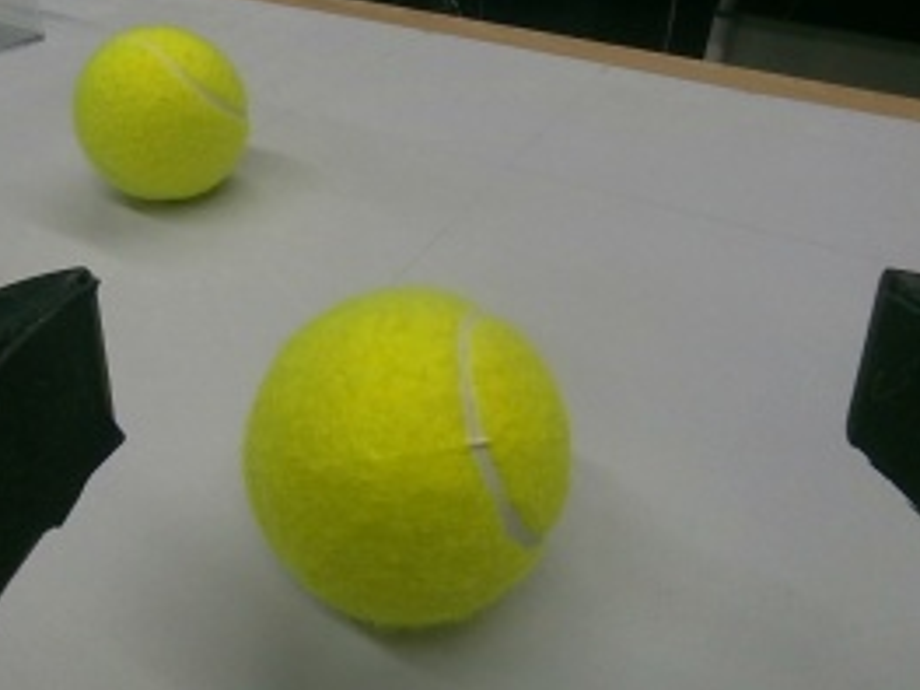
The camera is 15 cm above the table.
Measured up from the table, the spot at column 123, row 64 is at 6 cm.
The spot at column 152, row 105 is 5 cm above the table.
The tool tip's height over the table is 8 cm.
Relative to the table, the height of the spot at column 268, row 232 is 0 cm.
